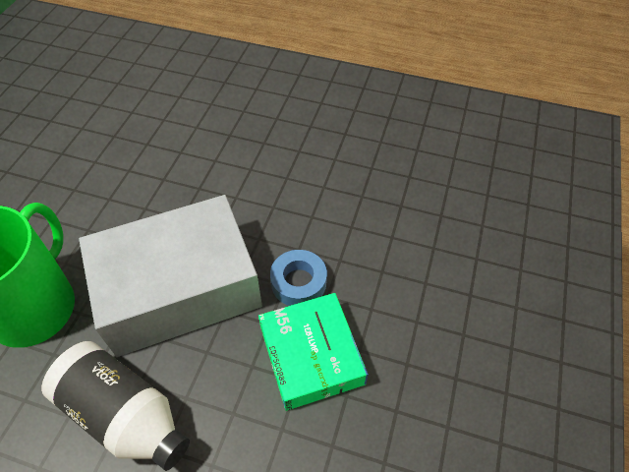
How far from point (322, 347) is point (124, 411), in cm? 18.0
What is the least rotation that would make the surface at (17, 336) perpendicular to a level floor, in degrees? 2
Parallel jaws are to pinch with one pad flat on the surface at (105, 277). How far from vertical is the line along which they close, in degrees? 0
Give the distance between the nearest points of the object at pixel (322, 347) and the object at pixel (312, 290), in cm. 0.9
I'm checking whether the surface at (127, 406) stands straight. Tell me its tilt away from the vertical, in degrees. 84
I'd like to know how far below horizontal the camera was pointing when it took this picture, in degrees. 55
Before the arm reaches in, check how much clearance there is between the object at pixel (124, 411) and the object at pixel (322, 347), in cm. 8.6
